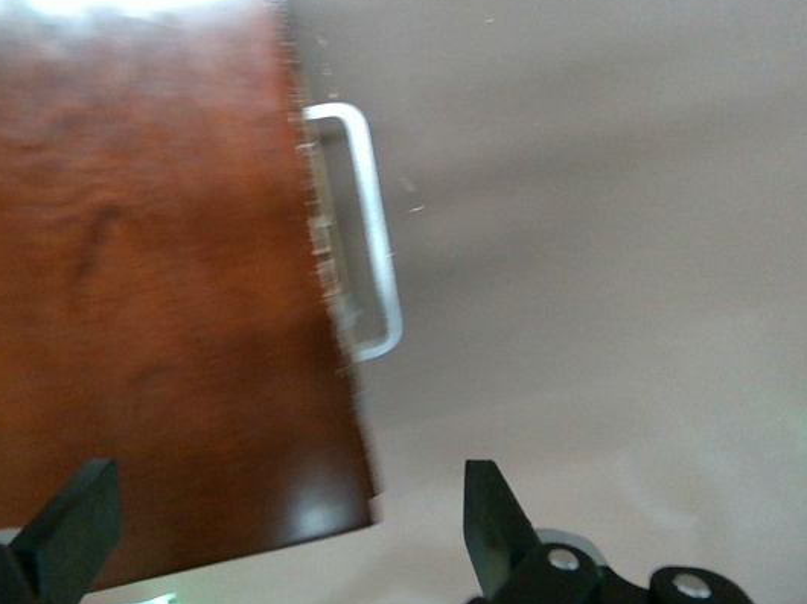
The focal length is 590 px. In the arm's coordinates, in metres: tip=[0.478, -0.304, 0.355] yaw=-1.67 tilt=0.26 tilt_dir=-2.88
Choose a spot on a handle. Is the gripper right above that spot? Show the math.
Handle: pixel (357, 127)
Spot straight below the gripper: (280, 277)
Gap right in the image ≈ 0.069 m
Gap up in the image ≈ 0.051 m
Image right, in the arm's axes = (cos(yaw), sin(yaw)) = (cos(-1.67), sin(-1.67)) = (-0.099, -0.995)
Image up, in the arm's axes = (-sin(yaw), cos(yaw)) = (0.995, -0.099)
Move = gap right × image right + gap up × image up = 0.069 × (-0.099, -0.995) + 0.051 × (0.995, -0.099) = (0.044, -0.074) m
Target = tip + move = (0.478, -0.304) + (0.044, -0.074) = (0.522, -0.378) m
Length of the move = √(0.044² + (-0.074)²) = 0.086 m
Lined up (within 0.02 m)? 0.086 ≥ 0.02, so no
